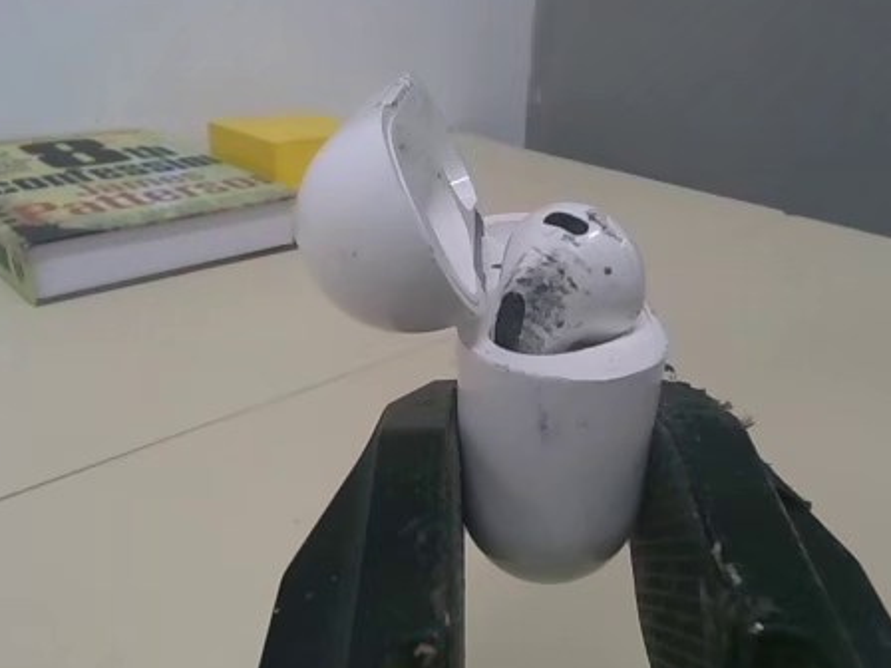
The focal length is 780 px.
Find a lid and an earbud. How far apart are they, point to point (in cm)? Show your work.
Lid: at (386, 201), depth ≈ 6.7 cm
Earbud: at (571, 275), depth ≈ 7.1 cm
Offset across the image ≈ 1.7 cm
Depth offset = 7.1 - 6.7 = 0.4 cm
Distance = √(offset across the image² + depth offset²) = √(1.7² + 0.4²) = 1.7 cm
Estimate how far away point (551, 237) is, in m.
0.072
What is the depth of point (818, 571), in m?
0.063
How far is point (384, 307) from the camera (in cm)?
7.2
